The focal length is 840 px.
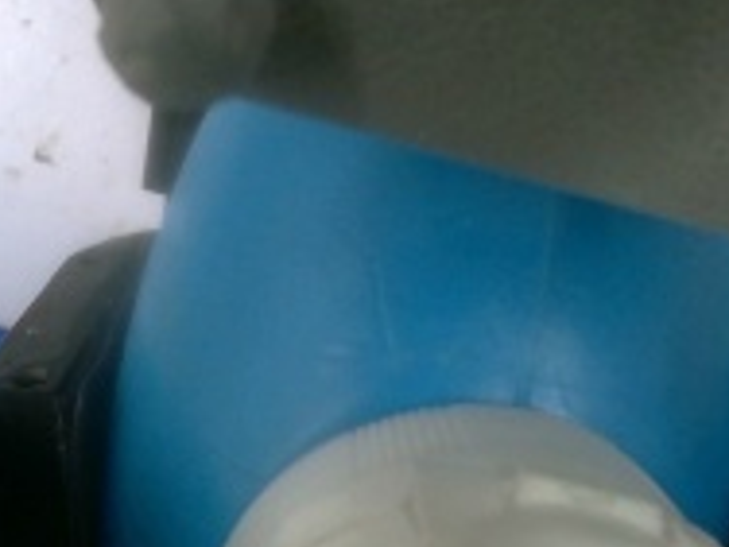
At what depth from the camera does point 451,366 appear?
67 mm

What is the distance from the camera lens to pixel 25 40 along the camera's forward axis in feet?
1.038

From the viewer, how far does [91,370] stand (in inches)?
3.02

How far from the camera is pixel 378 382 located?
0.067 m

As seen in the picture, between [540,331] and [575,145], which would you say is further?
[540,331]

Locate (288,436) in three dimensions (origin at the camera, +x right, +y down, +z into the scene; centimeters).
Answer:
(-0.6, 1.3, 6.8)

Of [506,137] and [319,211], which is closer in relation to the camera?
[506,137]

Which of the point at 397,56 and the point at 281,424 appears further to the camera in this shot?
the point at 281,424

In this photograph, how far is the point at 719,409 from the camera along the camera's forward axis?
7.8cm

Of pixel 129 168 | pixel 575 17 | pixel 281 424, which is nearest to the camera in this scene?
pixel 575 17

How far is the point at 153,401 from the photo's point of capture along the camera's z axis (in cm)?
7.5

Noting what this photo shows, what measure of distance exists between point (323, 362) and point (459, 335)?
1.1 cm

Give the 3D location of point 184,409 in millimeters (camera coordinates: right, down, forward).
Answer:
(-16, 12, 73)

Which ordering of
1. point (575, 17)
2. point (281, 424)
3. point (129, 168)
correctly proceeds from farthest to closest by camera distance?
point (129, 168)
point (281, 424)
point (575, 17)

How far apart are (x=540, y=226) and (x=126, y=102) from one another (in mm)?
288

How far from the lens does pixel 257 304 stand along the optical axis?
0.071 m

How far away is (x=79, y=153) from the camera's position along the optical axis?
0.332m

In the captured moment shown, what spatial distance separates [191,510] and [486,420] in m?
0.027

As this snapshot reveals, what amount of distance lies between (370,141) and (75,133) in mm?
288

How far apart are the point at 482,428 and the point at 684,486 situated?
25 millimetres

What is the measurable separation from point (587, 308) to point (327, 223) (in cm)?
2.2

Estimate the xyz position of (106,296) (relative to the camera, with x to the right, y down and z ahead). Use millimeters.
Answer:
(-27, 2, 87)

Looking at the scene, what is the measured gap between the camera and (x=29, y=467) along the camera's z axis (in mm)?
72
